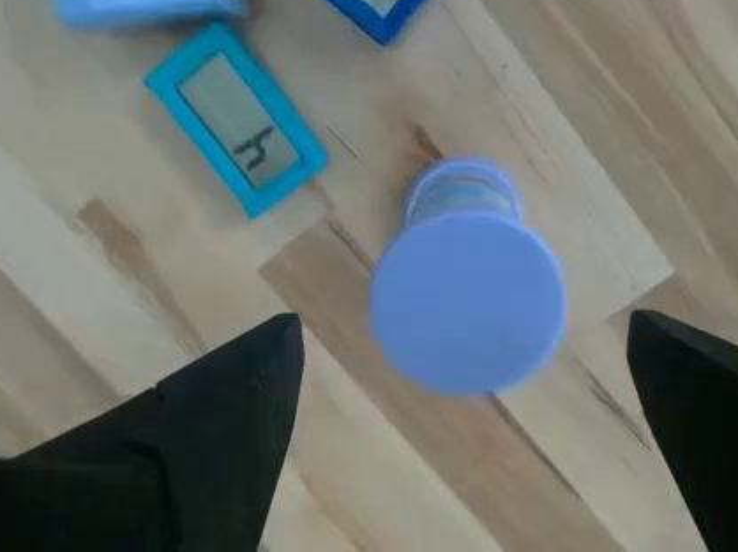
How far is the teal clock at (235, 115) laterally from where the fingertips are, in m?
0.078 metres left
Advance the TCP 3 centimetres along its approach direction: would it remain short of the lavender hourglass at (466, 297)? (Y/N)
N
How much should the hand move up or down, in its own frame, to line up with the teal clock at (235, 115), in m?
0.024 metres up
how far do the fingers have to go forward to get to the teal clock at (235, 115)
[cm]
11.2 centimetres
